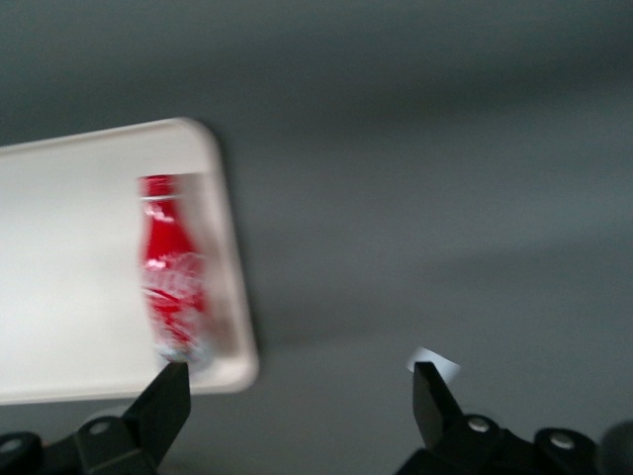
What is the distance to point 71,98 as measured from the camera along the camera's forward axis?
350mm

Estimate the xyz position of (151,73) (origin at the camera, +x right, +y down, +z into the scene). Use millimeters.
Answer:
(-152, -148, 340)

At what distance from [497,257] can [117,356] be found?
0.395 meters

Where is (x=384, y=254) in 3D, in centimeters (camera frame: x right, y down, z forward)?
(5.9, 1.6, 35.4)

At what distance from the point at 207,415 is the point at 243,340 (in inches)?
4.01

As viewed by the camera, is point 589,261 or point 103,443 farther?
point 589,261

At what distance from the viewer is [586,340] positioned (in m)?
0.354

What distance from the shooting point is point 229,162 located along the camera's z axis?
0.350 m

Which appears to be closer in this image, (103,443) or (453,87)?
(103,443)

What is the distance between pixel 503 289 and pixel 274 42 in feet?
0.990

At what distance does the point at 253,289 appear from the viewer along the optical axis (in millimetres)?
373

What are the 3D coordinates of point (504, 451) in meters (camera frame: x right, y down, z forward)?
(0.044, 0.051, 0.090)

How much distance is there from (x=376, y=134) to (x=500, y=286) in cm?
18.1

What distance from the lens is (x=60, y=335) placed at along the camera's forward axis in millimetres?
400

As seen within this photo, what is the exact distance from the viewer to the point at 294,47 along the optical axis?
32.5cm

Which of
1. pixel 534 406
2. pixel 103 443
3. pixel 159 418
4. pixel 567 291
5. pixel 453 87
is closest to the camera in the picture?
pixel 103 443

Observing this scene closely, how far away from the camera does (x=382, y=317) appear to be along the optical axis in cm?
36.7

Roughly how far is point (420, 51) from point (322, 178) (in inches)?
5.27

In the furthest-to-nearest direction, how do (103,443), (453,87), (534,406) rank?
(534,406), (453,87), (103,443)

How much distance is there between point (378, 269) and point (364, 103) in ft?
0.491

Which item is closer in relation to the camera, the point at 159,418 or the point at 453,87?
the point at 159,418

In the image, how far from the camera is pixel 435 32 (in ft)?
1.028

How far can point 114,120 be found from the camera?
0.351 m
